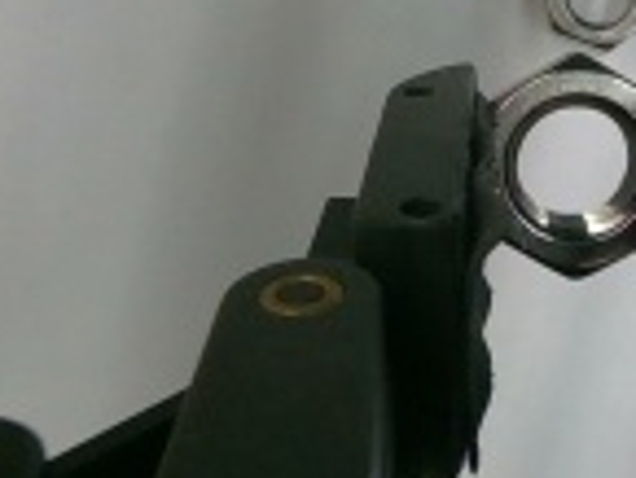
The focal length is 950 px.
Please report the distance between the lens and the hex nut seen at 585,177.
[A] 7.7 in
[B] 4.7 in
A
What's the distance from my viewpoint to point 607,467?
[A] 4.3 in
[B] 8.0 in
B
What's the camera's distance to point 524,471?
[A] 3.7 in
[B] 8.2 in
B
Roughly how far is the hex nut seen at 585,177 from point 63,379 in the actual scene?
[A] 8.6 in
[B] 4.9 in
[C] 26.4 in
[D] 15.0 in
B
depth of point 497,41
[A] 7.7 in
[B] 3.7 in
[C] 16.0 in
A
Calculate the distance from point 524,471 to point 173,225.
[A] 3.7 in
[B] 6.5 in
A
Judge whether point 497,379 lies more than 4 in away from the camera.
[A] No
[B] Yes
B
